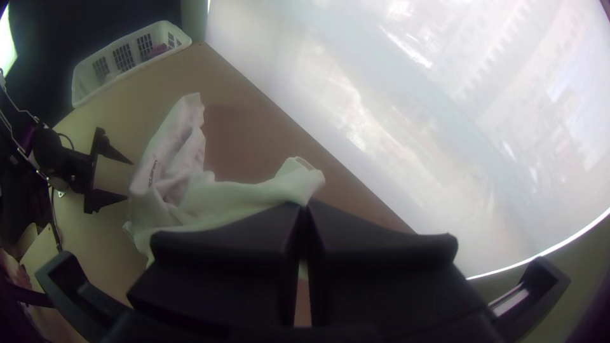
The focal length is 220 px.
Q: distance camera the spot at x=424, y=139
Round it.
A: 0.56m
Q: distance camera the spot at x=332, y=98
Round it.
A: 0.73m
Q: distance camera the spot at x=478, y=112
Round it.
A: 0.40m
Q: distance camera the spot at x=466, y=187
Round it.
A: 0.51m
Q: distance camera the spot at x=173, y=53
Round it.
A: 0.66m
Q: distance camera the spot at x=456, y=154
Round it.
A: 0.50m
